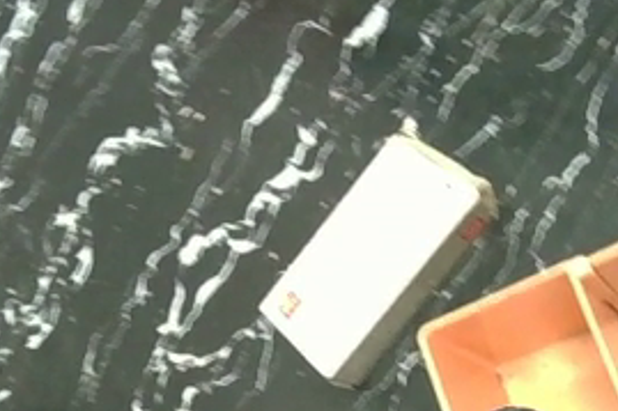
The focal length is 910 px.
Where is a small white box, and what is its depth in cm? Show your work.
Pixel: (414, 210)
Endpoints: (303, 354), (454, 160)
Apparent size = √((454 - 303)² + (354 - 160)²) = 246 px
Actual size ≈ 11.6 cm
Distance from the camera = focal length · actual size / apparent size = 910 · 11.6 / 246 = 42.9 cm
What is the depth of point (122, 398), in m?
0.543
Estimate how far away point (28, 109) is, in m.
0.644
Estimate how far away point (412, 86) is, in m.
0.479
